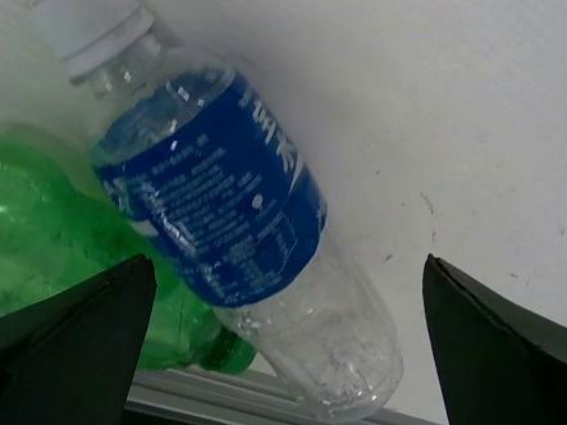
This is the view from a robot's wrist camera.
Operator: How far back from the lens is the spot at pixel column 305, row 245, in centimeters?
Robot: approx. 17.3 centimeters
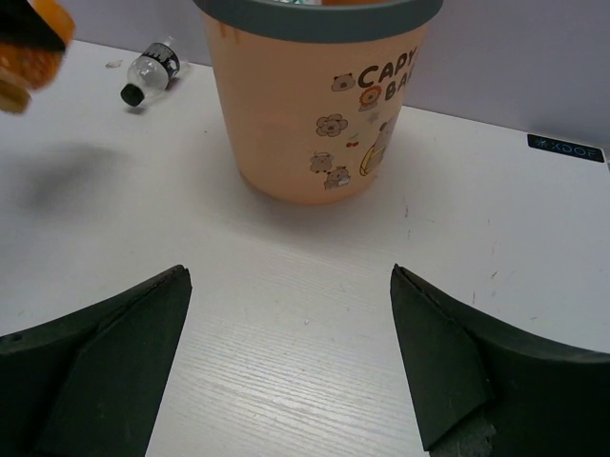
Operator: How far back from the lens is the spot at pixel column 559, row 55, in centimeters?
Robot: approx. 49.5 centimeters
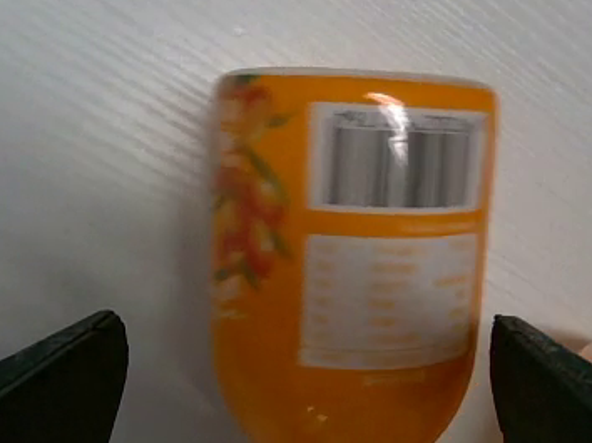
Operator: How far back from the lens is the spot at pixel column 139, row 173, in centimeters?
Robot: approx. 18.2 centimeters
